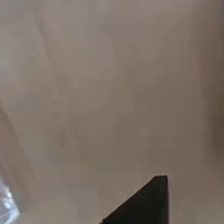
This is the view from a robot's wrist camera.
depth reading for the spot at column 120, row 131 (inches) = 4.7
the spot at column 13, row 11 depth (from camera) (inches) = 4.8
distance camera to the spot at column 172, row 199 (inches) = 4.7
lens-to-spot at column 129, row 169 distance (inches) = 4.8
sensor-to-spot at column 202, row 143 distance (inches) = 4.4
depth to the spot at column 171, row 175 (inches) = 4.6
